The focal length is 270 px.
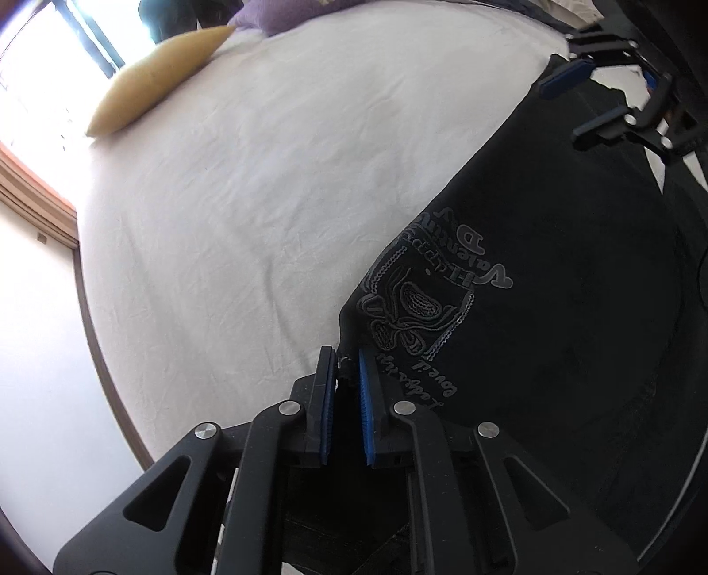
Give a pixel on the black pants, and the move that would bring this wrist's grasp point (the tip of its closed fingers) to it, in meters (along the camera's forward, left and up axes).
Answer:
[552,288], offset (-0.001, -0.124, 0.035)

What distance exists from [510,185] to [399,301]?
0.12 m

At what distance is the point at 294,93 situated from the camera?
24.6cm

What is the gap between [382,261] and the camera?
144 mm

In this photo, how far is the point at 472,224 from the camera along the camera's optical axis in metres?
0.15

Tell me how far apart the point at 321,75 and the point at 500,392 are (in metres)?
0.36

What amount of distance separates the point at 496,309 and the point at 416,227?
0.215 feet

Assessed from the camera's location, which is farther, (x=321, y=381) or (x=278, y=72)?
(x=278, y=72)

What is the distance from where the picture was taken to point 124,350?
0.17m

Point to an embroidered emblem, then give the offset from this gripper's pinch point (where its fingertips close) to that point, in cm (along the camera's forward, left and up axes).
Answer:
(409,309), offset (0.8, -3.2, 2.3)

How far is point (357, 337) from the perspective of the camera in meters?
0.13

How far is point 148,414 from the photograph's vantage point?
14.5 cm

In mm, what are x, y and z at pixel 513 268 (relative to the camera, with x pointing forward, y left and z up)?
(139, -98, 12)

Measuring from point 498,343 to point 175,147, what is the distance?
387mm

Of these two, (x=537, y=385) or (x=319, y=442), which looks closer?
(x=319, y=442)

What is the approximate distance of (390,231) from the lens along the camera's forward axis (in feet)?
0.53

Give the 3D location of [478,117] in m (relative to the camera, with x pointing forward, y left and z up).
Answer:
(0.189, -0.117, 0.154)

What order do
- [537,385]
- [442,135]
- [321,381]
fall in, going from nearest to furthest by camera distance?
[321,381]
[537,385]
[442,135]

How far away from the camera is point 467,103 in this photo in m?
0.20
